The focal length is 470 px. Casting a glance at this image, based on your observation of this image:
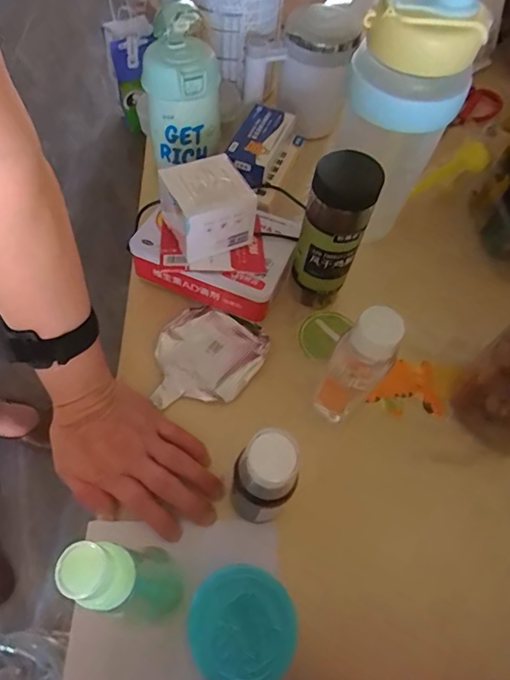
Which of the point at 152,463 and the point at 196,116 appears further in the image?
the point at 196,116

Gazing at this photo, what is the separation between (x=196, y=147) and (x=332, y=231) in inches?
8.01

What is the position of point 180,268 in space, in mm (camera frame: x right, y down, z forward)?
(-69, -67, 424)

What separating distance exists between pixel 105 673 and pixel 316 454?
0.23 metres

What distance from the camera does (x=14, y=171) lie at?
24.4cm

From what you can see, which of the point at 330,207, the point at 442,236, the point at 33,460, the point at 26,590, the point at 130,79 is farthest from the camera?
the point at 130,79

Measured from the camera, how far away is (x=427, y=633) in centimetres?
39.3

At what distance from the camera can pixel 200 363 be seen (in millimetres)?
438

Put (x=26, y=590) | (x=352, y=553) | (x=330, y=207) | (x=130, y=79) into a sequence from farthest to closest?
(x=130, y=79) > (x=26, y=590) > (x=352, y=553) > (x=330, y=207)

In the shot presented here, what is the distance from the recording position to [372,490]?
1.422 feet

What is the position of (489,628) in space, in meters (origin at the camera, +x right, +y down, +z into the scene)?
(0.180, 0.221, 0.389)

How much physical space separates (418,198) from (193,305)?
0.29 m

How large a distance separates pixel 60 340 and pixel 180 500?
0.498 feet

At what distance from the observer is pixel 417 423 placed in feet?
1.41

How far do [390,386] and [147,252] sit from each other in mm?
258

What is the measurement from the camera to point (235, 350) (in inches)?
17.59

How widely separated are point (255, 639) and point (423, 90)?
1.259 feet

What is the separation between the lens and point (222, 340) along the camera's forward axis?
1.483ft

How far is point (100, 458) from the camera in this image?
0.37m

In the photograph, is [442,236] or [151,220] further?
[442,236]

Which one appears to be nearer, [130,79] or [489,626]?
[489,626]

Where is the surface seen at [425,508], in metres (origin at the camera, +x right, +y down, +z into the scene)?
(0.144, 0.142, 0.418)

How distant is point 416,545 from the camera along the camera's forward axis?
415 millimetres
